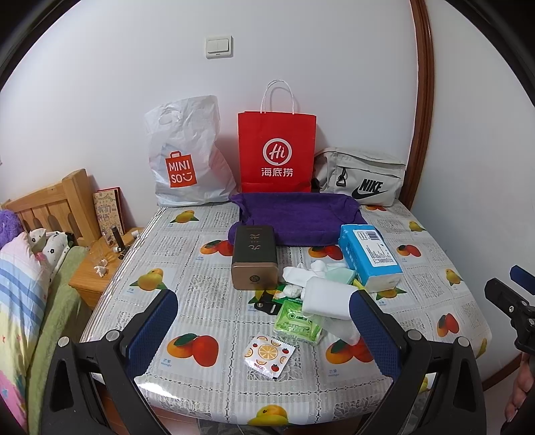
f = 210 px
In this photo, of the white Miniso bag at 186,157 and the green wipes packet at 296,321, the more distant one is the white Miniso bag.
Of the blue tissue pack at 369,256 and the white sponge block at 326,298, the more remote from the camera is the blue tissue pack.
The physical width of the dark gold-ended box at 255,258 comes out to 3.1 inches.
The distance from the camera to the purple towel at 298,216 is 22.5 inches.
